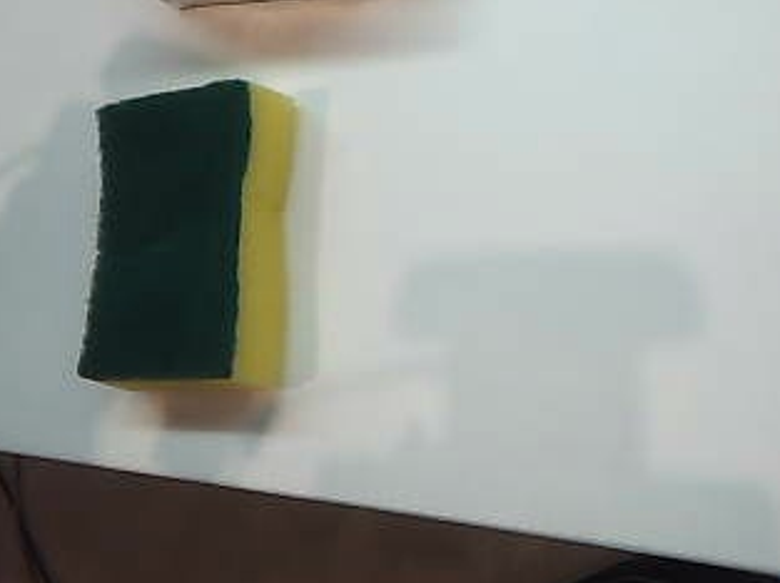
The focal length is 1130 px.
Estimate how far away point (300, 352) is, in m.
0.390
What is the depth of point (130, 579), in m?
1.528
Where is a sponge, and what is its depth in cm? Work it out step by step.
Position in the image: (188, 237)
Edges: (181, 385), (196, 89)
Apparent span = sqrt((196 - 181)^2 + (385 - 89)^2) = 296 px
True span ≈ 10.2 cm
Depth = focal length * true span / apparent span = 1130 * 10.2 / 296 = 38.9 cm
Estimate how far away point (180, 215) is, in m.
0.389
